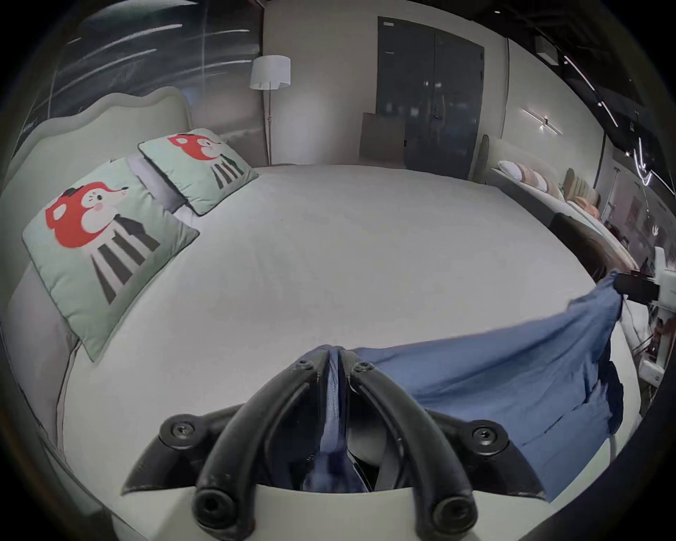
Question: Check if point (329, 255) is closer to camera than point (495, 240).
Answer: yep

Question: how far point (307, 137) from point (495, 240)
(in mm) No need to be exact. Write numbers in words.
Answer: two thousand three hundred sixty millimetres

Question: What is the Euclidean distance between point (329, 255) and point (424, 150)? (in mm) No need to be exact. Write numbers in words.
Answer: two thousand six hundred thirty-three millimetres

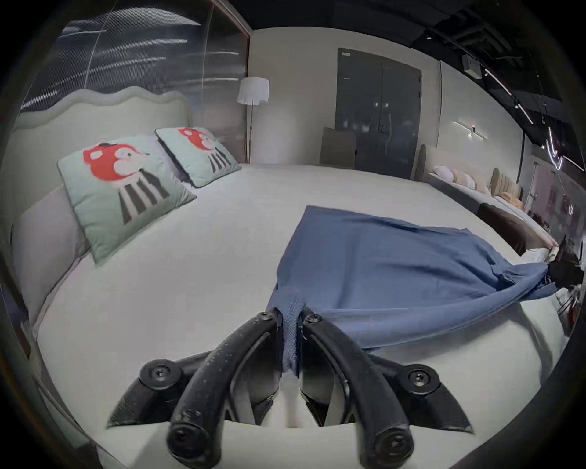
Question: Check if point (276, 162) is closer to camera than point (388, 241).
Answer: nope

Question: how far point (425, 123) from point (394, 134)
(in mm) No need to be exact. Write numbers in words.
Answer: six hundred eighty-six millimetres

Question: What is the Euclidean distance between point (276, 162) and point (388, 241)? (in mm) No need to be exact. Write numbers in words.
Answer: two thousand five hundred sixty-one millimetres

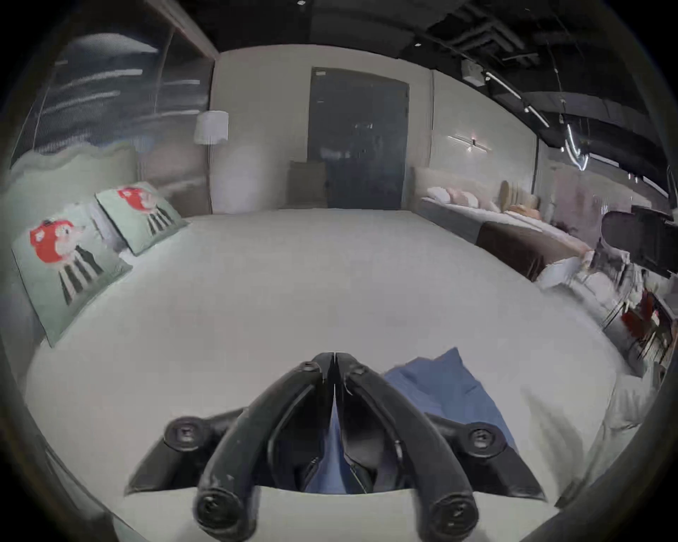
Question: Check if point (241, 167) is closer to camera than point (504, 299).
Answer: nope

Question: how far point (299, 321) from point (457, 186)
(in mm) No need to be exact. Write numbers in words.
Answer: three thousand four hundred nineteen millimetres

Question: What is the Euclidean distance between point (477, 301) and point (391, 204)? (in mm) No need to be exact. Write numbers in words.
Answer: two thousand eight hundred sixteen millimetres

